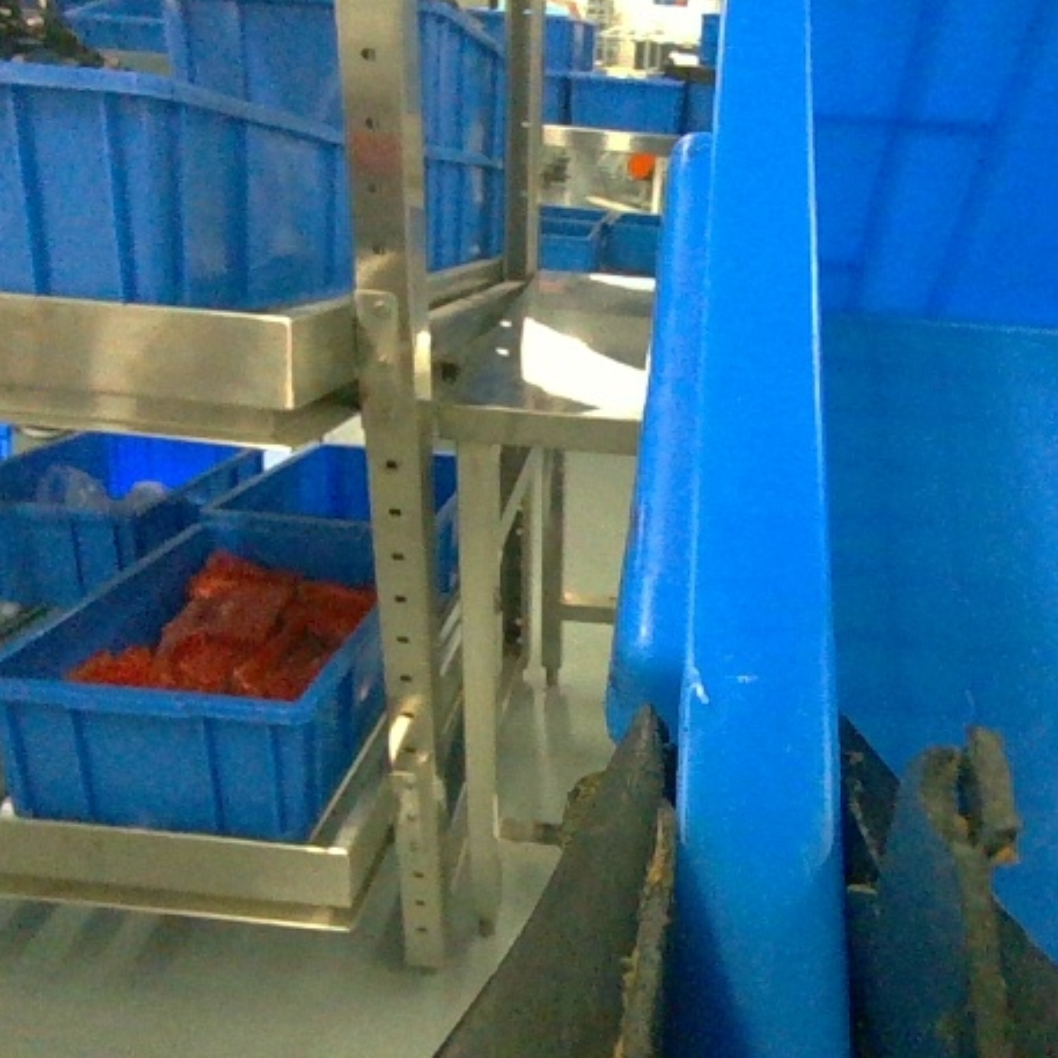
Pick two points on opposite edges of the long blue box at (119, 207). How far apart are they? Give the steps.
Actual span ≈ 16.1 cm
Edges: (112, 300), (131, 74)
Span in the image = √((131 - 112)² + (300 - 74)²) = 227 px
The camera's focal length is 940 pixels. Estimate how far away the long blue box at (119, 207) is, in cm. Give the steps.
Depth = focal length × actual span / span in the image = 940 × 16.1 / 227 = 66.7 cm
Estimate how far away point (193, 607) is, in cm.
125.9
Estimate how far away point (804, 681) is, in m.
0.086
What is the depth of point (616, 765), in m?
0.086
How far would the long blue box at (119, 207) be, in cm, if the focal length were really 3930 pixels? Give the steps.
Depth = focal length × actual span / span in the image = 3930 × 16.1 / 227 = 278.7 cm
